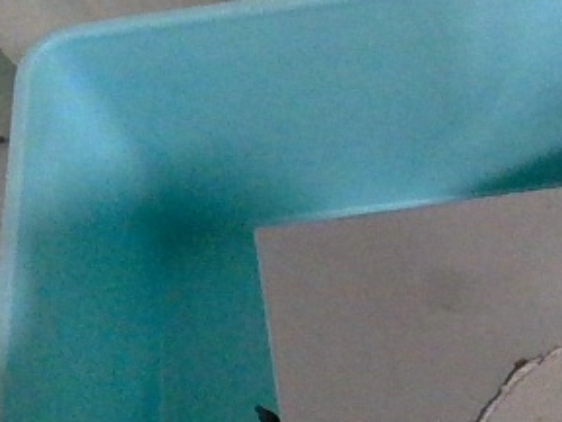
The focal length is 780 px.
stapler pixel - not visible
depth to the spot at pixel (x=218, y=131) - 9.5 inches
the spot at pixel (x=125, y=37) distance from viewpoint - 8.1 inches
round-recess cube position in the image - (x=543, y=279)
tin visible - no
